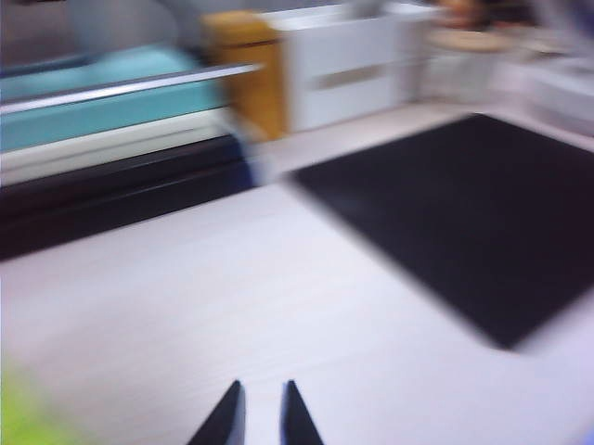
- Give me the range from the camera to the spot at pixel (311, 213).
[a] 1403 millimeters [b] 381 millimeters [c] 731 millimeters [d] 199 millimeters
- [b]
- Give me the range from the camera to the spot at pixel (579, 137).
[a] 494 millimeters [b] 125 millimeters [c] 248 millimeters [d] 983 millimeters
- [a]
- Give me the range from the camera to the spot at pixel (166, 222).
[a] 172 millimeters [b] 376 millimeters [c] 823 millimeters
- [b]
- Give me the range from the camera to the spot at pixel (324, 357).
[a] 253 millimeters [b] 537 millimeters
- [a]
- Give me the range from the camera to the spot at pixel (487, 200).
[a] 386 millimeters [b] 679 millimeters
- [a]
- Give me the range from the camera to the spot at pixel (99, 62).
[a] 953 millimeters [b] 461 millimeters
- [b]
